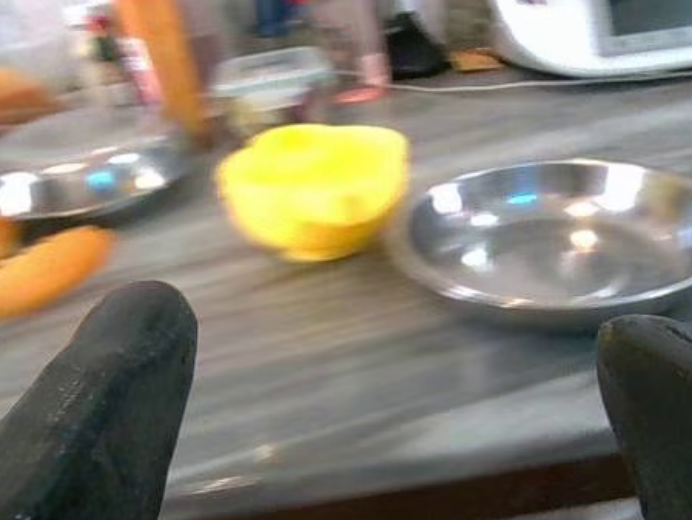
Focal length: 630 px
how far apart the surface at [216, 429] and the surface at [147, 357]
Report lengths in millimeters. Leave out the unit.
184
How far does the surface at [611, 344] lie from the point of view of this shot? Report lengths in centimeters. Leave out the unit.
9.7
